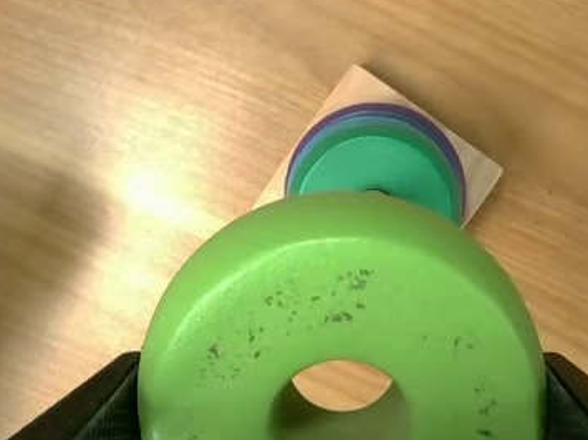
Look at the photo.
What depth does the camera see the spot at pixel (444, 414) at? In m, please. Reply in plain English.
From the viewpoint of this photo, the spot at pixel (444, 414) is 0.081 m away.
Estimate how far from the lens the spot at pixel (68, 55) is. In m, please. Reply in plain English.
The spot at pixel (68, 55) is at a depth of 0.319 m.
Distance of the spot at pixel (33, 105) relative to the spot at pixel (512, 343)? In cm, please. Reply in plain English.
Taking depth into account, the spot at pixel (512, 343) and the spot at pixel (33, 105) are 30.1 cm apart.
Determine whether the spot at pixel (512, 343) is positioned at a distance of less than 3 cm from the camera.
no
